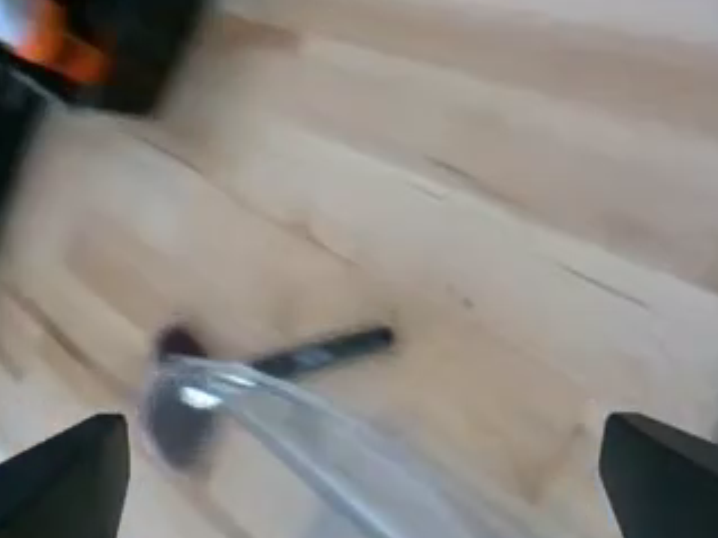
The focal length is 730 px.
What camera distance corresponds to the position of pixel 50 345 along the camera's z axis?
449mm

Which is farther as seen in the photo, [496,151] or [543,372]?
[496,151]

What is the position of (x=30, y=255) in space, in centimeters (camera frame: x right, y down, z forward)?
(-22.5, -0.9, 48.4)

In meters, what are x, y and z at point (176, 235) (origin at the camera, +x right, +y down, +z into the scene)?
(-0.101, -0.018, 0.397)

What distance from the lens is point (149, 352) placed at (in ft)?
1.285

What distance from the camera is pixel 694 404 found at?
9.19 inches

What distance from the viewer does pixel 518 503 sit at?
10.19 inches

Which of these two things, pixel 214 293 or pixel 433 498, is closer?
pixel 433 498

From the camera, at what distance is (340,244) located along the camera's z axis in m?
0.328

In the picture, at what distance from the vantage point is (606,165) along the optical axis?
265 millimetres

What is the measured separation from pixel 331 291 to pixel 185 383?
0.312 feet

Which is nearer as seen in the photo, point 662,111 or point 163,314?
point 662,111

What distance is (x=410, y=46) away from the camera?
0.327 metres

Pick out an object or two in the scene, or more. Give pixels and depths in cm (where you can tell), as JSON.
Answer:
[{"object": "clear bin", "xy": [343, 494]}, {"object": "broad-headed brush", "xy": [327, 352], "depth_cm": 31.2}]

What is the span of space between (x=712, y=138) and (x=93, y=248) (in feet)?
1.118

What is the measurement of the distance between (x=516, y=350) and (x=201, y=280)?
0.586ft

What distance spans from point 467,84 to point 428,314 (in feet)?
0.312

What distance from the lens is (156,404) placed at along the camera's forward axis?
368 mm
